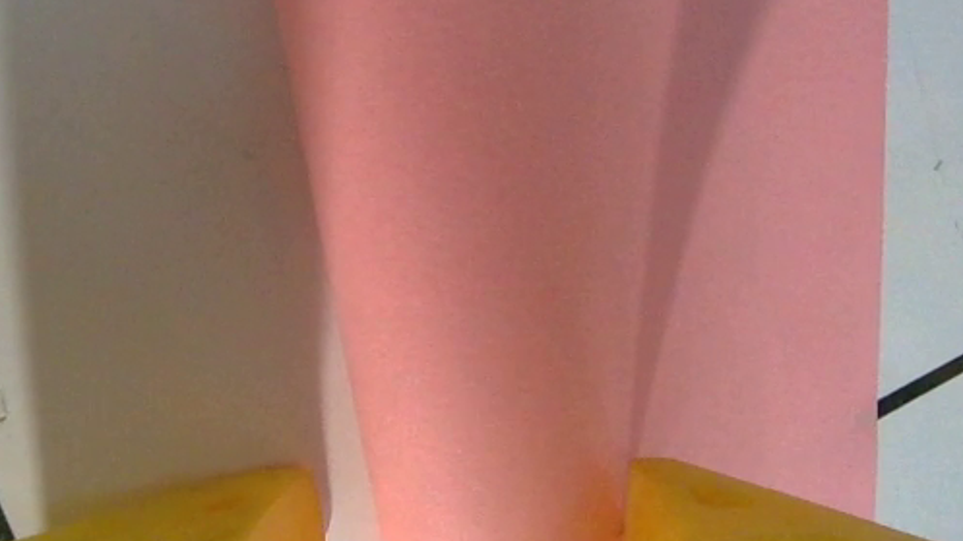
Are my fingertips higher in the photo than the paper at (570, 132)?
No.
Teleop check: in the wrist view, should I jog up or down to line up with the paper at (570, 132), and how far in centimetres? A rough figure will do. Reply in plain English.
According to the wrist camera, the paper at (570, 132) sits relative to the claw's center line at 4 centimeters up.
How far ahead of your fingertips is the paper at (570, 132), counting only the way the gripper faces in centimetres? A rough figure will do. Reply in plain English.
The remaining forward travel before the fingers are even with the paper at (570, 132) is 2 centimeters.
